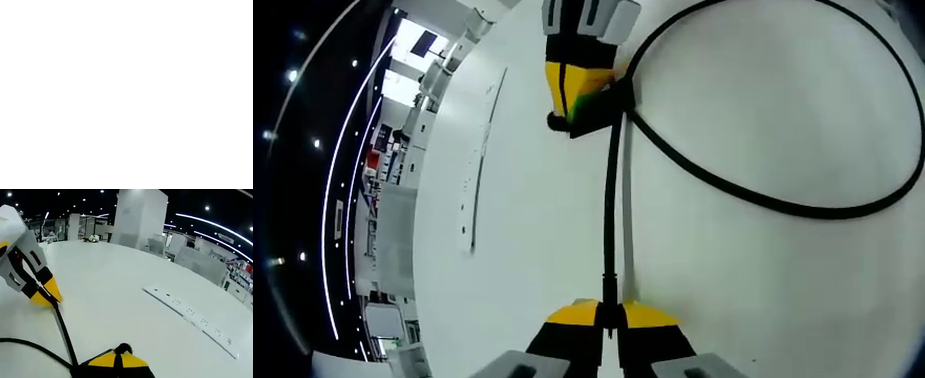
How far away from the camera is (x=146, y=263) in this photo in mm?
569

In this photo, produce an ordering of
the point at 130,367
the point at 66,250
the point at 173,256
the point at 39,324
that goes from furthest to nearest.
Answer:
the point at 173,256 → the point at 66,250 → the point at 39,324 → the point at 130,367

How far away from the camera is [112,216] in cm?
310.6

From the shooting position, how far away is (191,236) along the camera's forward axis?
15.962 feet

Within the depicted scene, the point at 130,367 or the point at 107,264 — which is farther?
the point at 107,264

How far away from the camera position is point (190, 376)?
87 mm

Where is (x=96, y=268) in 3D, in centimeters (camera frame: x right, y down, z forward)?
(-9.9, -5.4, 37.4)

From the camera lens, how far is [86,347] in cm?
11.1

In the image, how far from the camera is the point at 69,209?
4.566 meters

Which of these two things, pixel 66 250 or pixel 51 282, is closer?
pixel 51 282

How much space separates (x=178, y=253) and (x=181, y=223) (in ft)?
16.220

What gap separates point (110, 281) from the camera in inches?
11.45

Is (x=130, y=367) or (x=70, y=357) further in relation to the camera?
(x=70, y=357)

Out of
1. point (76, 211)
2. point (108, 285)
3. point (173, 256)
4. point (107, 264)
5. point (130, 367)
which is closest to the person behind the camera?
point (130, 367)

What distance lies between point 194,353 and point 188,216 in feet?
16.923

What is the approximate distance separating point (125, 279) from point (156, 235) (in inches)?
91.93

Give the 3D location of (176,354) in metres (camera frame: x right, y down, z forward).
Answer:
(0.072, 0.093, 0.120)

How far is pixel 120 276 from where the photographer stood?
0.335 metres

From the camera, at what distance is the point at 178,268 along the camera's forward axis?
65.9 centimetres

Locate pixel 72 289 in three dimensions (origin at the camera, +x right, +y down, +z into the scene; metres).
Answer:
(-0.119, 0.010, 0.227)

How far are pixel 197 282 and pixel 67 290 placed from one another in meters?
0.529

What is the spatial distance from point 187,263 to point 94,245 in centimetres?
81.1

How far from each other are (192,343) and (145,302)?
0.405 ft
